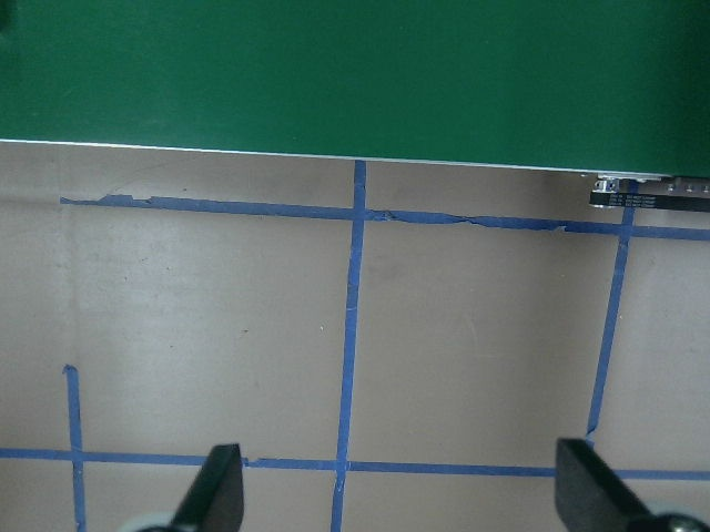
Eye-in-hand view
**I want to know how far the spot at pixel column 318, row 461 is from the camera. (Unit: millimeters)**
Approx. 500 millimeters

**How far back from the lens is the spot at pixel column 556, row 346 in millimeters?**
Approx. 482 millimeters

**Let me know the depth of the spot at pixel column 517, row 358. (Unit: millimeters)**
Approx. 484 millimeters

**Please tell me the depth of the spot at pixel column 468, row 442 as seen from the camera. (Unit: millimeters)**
Approx. 502 millimeters

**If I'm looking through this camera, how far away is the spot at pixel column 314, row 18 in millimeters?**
Approx. 346 millimeters

